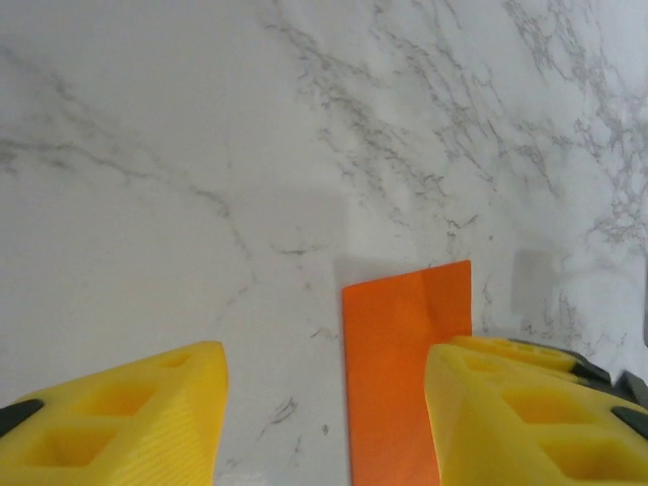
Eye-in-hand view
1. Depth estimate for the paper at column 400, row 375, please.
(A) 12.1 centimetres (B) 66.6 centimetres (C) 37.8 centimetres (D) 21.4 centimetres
D
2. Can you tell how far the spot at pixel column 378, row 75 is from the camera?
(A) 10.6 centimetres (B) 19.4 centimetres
B
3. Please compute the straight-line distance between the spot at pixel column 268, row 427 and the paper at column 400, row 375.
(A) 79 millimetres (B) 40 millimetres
A
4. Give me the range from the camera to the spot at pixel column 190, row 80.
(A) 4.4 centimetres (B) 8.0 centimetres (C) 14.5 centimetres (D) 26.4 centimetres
C
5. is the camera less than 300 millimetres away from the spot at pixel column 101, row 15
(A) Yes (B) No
A
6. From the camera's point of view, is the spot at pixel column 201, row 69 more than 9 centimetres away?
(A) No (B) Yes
B
